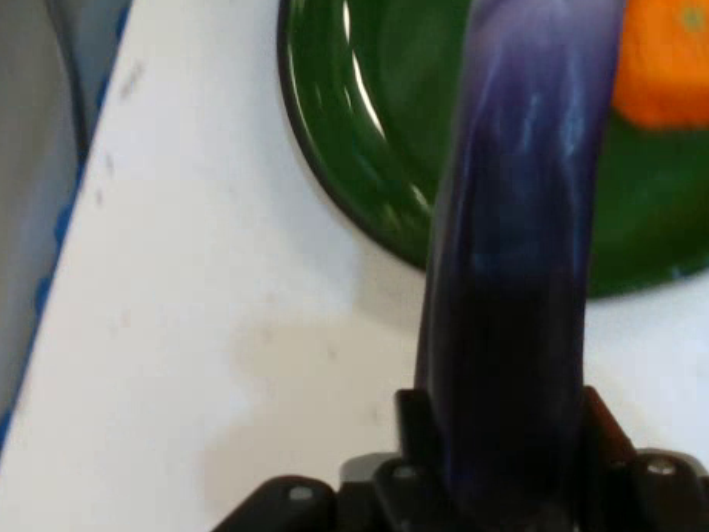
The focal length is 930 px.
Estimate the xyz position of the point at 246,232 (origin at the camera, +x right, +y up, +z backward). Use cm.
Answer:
(-4.7, 1.4, -40.3)

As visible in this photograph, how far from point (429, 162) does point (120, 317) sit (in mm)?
154

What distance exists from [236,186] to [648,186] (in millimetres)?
170

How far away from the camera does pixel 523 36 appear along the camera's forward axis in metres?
0.16

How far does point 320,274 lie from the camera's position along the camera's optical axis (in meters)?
0.39

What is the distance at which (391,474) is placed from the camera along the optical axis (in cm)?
13.4

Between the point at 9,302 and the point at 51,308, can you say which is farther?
the point at 9,302

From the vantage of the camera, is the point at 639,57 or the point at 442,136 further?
the point at 442,136

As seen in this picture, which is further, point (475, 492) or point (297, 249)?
point (297, 249)

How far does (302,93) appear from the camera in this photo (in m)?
0.37

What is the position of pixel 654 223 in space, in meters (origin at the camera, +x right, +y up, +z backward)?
(0.114, 0.016, -0.361)

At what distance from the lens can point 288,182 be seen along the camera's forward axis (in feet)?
1.31

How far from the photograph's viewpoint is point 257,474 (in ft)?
1.29

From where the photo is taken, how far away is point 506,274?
163mm

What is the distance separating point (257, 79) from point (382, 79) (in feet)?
0.18

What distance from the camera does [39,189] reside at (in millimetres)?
762

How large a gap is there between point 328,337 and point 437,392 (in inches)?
8.81
